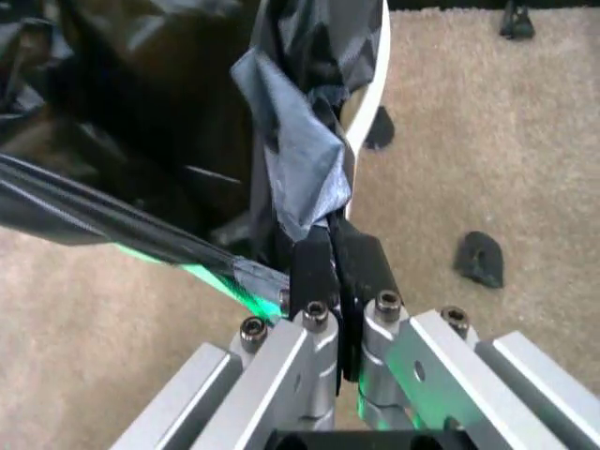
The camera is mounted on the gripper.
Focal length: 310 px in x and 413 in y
<question>how far is the spot at (532, 213) from the spot at (497, 129) in real life
Roughly is fine.</question>
<answer>110 mm.</answer>
<question>Does the spot at (532, 213) fall at a range of less than 300 mm from the camera?</question>
<answer>No.</answer>
<question>From where this photo was taken, how far away is the spot at (427, 147)? Roughly is fine.</question>
<answer>473 mm.</answer>
<question>Estimate the real-world distance between the spot at (520, 310) and the spot at (427, 147). Roughly is fine.</question>
<answer>212 mm.</answer>
<question>Where along the depth axis is the spot at (520, 310), counting from the camera? Roughly is fine.</question>
<answer>386 mm.</answer>
<question>Find the distance between the spot at (439, 219) and the camera. Roughly is fine.</question>
<answer>438 mm.</answer>
<question>Estimate the camera's range to the spot at (497, 129). Roughly is fine.</question>
<answer>465 mm.</answer>
<question>Could you estimate how far the spot at (455, 217) is from the camera? Roughly is fine.</question>
<answer>436 mm.</answer>
